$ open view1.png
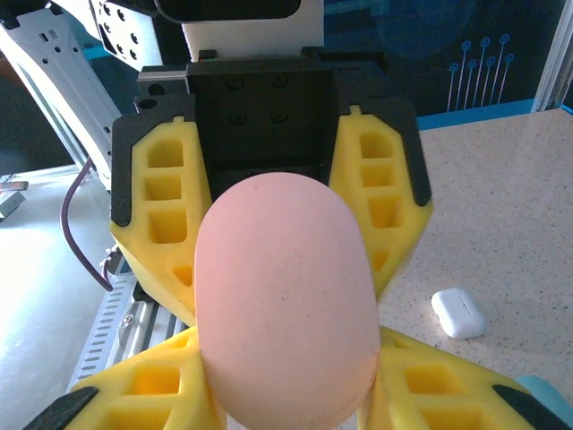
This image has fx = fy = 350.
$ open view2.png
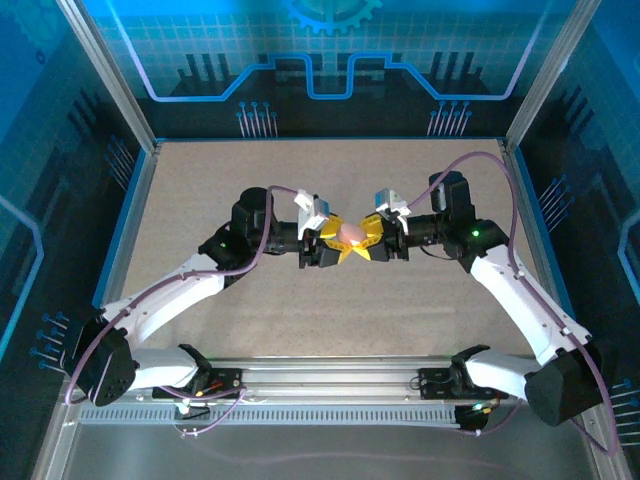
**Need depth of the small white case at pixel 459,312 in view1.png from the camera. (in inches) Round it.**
15

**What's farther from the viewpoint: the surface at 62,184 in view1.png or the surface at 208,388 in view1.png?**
surface at 62,184 in view1.png

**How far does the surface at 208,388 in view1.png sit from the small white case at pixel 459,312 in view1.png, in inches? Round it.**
15

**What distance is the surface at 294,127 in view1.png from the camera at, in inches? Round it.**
6

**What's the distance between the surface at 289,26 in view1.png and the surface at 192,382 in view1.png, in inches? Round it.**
5

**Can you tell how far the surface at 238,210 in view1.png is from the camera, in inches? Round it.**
3

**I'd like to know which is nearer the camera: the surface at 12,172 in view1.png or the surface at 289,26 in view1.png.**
surface at 289,26 in view1.png

